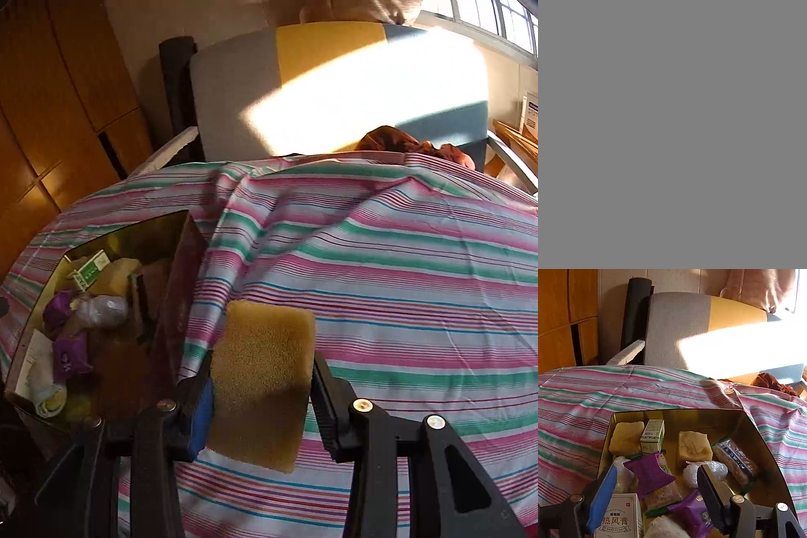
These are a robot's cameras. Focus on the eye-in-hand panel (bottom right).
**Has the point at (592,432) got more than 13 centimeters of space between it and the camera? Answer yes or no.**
yes

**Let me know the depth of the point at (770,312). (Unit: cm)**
86 centimeters

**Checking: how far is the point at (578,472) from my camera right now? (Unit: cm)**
22 centimeters

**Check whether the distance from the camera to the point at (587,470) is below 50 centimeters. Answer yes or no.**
yes

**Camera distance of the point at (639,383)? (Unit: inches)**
19 inches

